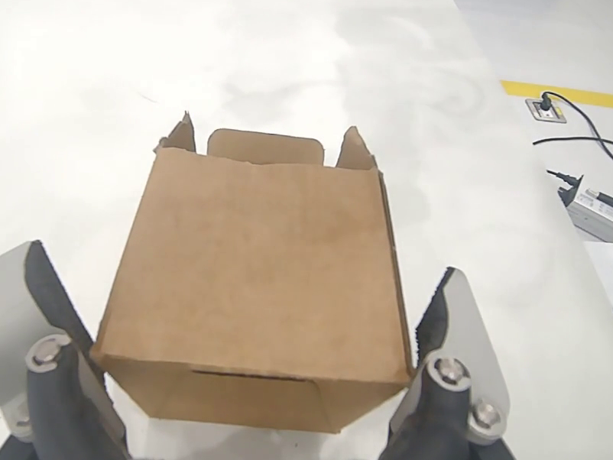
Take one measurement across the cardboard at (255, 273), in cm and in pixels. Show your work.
Real span ≈ 8.0 cm
Opposite edges: (120, 263), (399, 284)
Span in the image = √((399 − 120)² + (284 − 263)²) = 280 px
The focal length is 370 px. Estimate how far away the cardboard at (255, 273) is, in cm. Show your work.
Depth = focal length × real span ÷ span in the image = 370 × 8.0 ÷ 280 = 10.6 cm
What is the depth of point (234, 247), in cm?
10.8
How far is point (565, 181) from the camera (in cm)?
105.2
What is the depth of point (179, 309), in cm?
9.6
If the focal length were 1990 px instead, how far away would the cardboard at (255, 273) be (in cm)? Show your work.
Depth = focal length × real span ÷ span in the image = 1990 × 8.0 ÷ 280 = 56.9 cm
